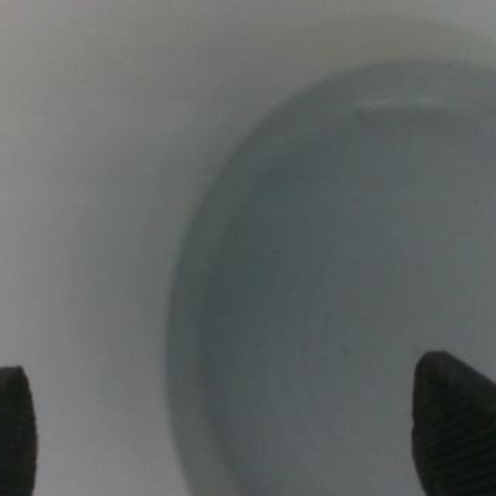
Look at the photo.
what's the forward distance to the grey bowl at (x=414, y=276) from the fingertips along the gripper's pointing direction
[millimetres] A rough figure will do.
roughly 96 mm
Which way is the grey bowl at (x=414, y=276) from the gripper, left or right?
right
